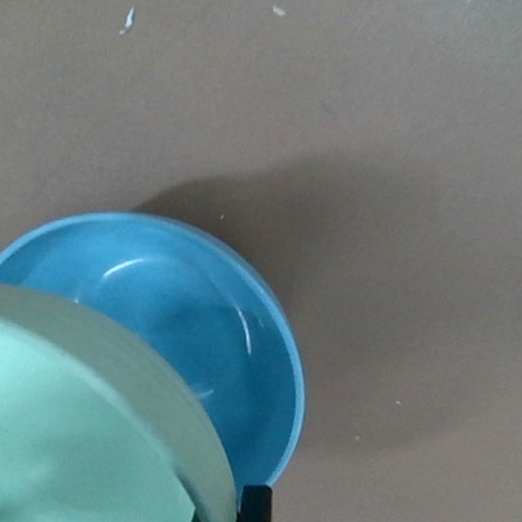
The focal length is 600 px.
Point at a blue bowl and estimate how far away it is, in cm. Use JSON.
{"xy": [156, 274], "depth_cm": 24.5}
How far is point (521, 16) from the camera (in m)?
0.208
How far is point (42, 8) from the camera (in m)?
0.232
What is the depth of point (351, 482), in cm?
28.4
